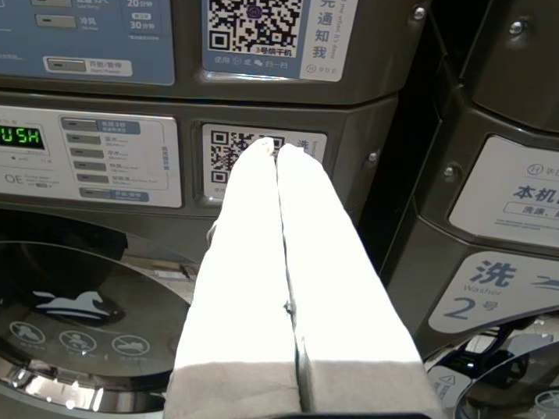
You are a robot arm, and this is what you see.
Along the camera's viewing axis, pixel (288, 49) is 14 in out.
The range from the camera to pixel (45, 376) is 31 in.
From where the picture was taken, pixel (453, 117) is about 17 in away.
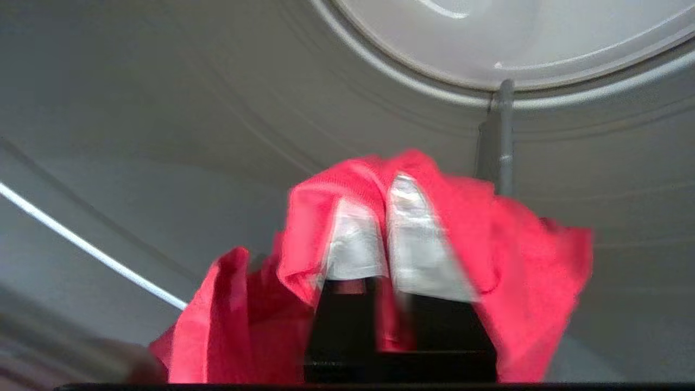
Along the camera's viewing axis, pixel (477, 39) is 21 in out.
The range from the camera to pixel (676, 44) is 18 in.
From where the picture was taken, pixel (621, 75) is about 19 in away.
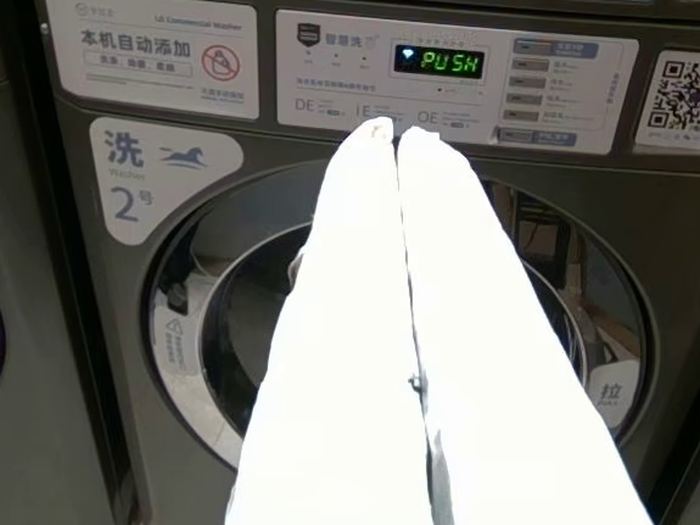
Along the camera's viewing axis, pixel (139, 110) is 28 in out.
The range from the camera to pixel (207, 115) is 27 in.
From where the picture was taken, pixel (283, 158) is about 28 in away.
